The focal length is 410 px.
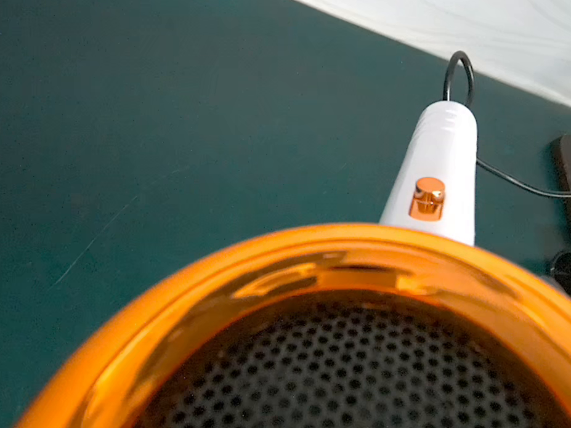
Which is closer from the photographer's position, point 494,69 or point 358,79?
point 358,79

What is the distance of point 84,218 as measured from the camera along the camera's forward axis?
12.92 inches

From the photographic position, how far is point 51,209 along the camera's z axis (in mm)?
322

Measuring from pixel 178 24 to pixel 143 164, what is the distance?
148 millimetres

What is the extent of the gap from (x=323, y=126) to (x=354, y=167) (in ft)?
0.180

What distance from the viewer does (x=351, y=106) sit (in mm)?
482

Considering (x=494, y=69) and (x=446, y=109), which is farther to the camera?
(x=494, y=69)

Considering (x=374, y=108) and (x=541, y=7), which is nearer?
(x=374, y=108)

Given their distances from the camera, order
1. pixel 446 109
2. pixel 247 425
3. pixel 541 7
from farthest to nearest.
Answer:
pixel 541 7 > pixel 446 109 > pixel 247 425

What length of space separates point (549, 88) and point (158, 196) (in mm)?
749

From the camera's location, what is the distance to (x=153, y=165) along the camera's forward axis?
1.185ft

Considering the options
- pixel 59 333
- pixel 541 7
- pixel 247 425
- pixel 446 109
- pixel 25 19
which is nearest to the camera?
pixel 247 425

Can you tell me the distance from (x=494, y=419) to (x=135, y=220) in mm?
317

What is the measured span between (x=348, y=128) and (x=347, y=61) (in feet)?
0.306

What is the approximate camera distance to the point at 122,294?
1.060 feet

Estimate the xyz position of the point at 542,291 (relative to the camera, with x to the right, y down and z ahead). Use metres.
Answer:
(0.045, 0.013, 0.067)

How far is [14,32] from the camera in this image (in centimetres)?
34.7

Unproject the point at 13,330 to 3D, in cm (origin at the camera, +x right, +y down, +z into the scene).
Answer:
(-16.4, 6.5, 29.3)

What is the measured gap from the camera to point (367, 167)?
18.19 inches

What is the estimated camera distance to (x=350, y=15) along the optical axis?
1.734 ft

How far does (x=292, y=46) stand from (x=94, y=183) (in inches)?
10.06

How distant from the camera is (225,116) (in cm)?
40.4

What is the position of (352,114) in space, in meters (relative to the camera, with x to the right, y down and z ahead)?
(0.081, -0.112, 0.478)
